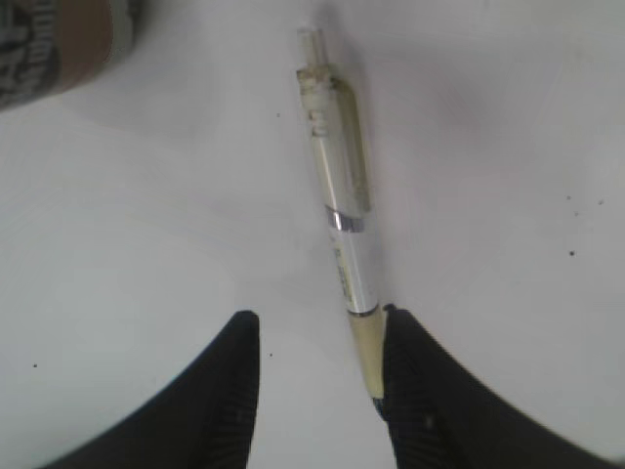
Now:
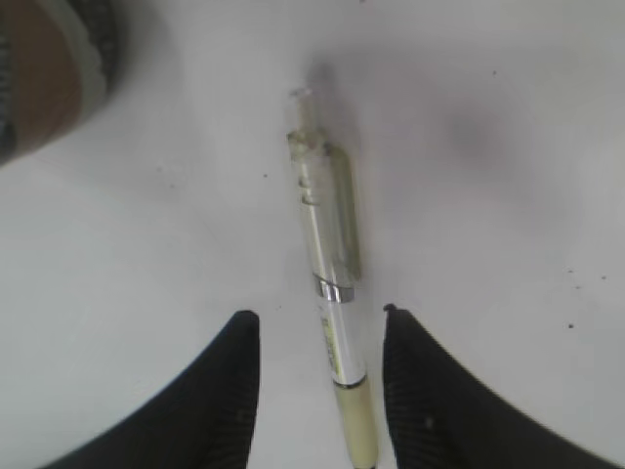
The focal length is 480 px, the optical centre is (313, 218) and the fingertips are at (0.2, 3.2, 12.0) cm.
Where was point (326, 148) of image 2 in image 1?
[333, 81]
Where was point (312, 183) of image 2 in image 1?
[321, 115]
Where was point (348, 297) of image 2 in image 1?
[359, 227]
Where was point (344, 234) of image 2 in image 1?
[352, 165]
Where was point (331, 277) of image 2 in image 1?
[342, 209]
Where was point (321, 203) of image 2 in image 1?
[330, 135]
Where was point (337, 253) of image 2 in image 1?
[347, 185]
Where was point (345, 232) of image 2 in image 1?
[353, 163]
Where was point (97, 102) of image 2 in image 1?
[123, 49]
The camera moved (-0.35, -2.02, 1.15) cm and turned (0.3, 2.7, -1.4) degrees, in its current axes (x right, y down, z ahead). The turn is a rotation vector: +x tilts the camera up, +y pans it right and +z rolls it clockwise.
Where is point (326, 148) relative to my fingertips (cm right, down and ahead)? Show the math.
In image 1: (333, 81)
Lens distortion: small
Without the rotation = (333, 81) rotated by (-0.3, -2.7, 1.4) degrees = (314, 84)
Parallax in y = 84 − 148 = -64 px
Pixels from centre = 84 − 218 = -134 px
Depth = (focal length × move down − pixels from centre × move ahead) / parallax = (480 × (-2.02) − (-134) × 1.15) / (-64) = (-969.6 − (-154.1)) / (-64) = -815.5 / (-64) = 12.7 cm
Right of the camera = (x − centre x) × depth / focal length = (326 − 313) × 12.7 / 480 = 0.3 cm
Down from the camera = (y − centre y) × depth / focal length = (148 − 218) × 12.7 / 480 = -1.9 cm
From the fingertips = (right, down, depth) − fingertips = (0.3, -1.9, 12.7) − (0.2, 3.2, 12.0) = (0.1, -5.1, 0.7) cm
Between the fingers? no
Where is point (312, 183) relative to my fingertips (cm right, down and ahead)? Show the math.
In image 1: (321, 115)
Lens distortion: small
Without the rotation = (321, 115) rotated by (-0.3, -2.7, 1.4) degrees = (301, 118)
Parallax in y = 118 − 183 = -65 px
Pixels from centre = 118 − 218 = -100 px
Depth = (focal length × move down − pixels from centre × move ahead) / parallax = (480 × (-2.02) − (-100) × 1.15) / (-65) = (-969.6 − (-115)) / (-65) = -854.6 / (-65) = 13.1 cm
Right of the camera = (x − centre x) × depth / focal length = (312 − 313) × 13.1 / 480 = 0.0 cm
Down from the camera = (y − centre y) × depth / focal length = (183 − 218) × 13.1 / 480 = -1.0 cm
From the fingertips = (right, down, depth) − fingertips = (0.0, -1.0, 13.1) − (0.2, 3.2, 12.0) = (-0.2, -4.2, 1.1) cm
Between the fingers? no
